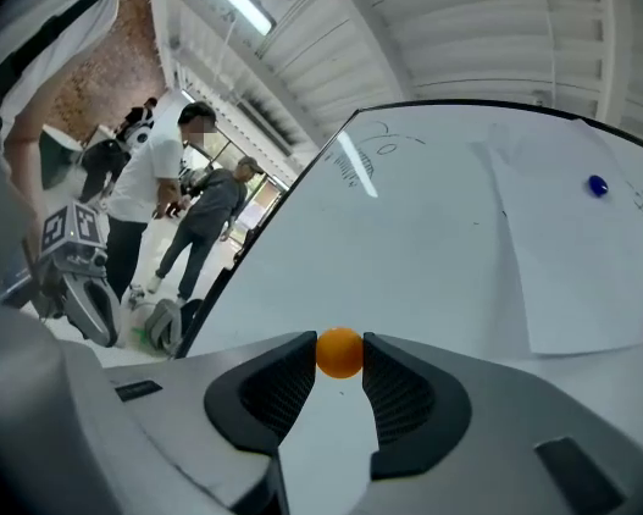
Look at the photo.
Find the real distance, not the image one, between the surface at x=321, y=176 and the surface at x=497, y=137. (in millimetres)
353
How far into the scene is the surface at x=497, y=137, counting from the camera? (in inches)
6.9
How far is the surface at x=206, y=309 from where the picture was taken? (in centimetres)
43.7
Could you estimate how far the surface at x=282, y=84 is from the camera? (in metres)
1.911
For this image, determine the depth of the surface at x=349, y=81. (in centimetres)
136.9
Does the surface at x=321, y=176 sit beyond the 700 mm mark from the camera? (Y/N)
N
